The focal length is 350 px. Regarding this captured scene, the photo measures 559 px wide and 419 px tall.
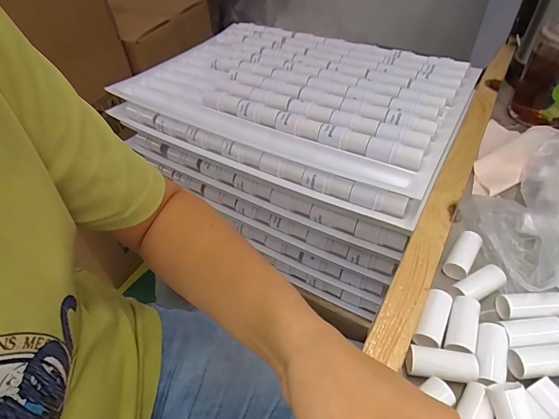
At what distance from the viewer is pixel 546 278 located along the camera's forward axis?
11.15 inches

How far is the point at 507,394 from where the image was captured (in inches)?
8.44

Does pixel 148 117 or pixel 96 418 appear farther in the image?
pixel 148 117

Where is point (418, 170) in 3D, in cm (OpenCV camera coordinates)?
(14.5, -4.1, 36.1)

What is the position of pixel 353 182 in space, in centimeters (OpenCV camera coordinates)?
(7.8, -2.9, 36.5)

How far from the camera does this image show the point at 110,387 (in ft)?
1.001

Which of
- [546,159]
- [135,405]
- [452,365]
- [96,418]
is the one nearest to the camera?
[452,365]

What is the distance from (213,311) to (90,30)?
859mm

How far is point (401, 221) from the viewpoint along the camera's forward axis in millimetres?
349

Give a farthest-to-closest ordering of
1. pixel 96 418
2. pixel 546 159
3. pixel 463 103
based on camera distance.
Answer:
pixel 463 103 > pixel 546 159 > pixel 96 418

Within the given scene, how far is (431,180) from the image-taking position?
13.89 inches

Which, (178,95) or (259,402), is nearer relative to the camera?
(259,402)

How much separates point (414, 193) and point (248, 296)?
0.640 ft

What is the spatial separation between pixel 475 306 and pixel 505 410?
8.1cm

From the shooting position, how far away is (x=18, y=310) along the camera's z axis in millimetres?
202

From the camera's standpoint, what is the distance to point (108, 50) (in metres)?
0.847

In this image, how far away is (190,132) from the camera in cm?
45.2

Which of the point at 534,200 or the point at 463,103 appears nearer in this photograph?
the point at 534,200

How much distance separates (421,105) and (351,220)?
6.55 inches

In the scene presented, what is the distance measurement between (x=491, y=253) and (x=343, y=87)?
264 millimetres

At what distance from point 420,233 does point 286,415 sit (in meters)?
0.257

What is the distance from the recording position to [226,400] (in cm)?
37.8

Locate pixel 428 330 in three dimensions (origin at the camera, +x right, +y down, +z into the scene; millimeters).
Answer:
(114, 92, 265)
